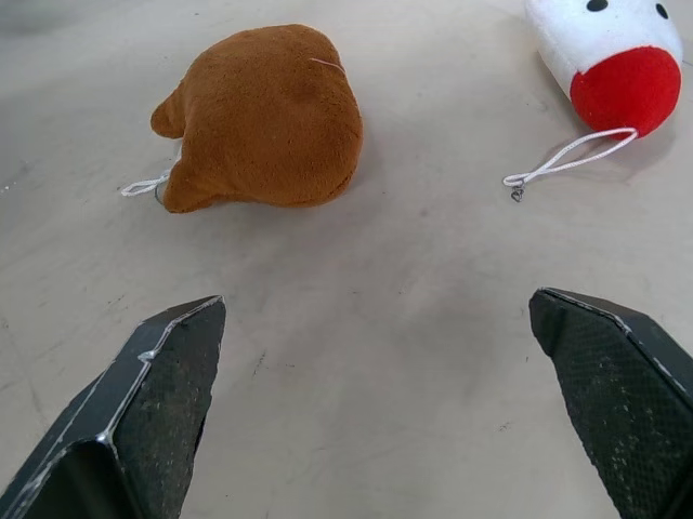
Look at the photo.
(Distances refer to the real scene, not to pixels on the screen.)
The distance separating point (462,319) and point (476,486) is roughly five centimetres.
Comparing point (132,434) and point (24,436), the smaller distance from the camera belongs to point (132,434).
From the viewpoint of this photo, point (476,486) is twelve centimetres away.
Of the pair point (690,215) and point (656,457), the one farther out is point (690,215).
